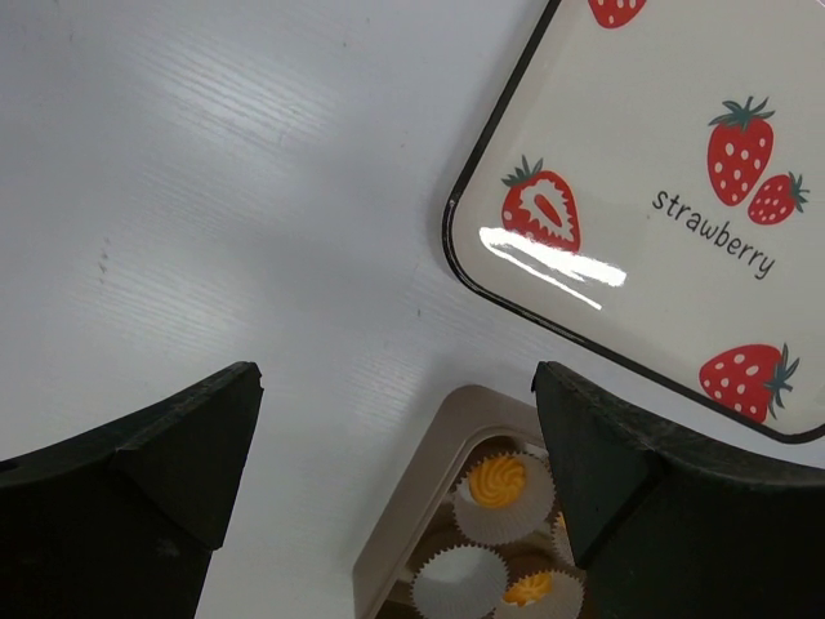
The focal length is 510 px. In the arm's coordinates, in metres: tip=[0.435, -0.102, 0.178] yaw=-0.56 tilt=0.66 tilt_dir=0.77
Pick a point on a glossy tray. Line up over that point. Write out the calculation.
Glossy tray: at (634, 206)
Going straight down, the gripper lands at: (358, 278)
Offset right in the picture ≈ 0.173 m
Offset up in the picture ≈ 0.040 m
Picture right, in the arm's axes = (cos(yaw), sin(yaw)) = (cos(-0.56), sin(-0.56)) = (0.847, -0.531)
Picture up, in the arm's axes = (-sin(yaw), cos(yaw)) = (0.531, 0.847)
Move = offset right · picture right + offset up · picture up = 0.173 · (0.847, -0.531) + 0.040 · (0.531, 0.847) = (0.168, -0.058) m
New position = tip + move = (0.435, -0.102) + (0.168, -0.058) = (0.603, -0.160) m
Distance to move = √(0.168² + (-0.058)²) = 0.178 m
Already lined up (within 0.02 m)? 0.178 ≥ 0.02, so no
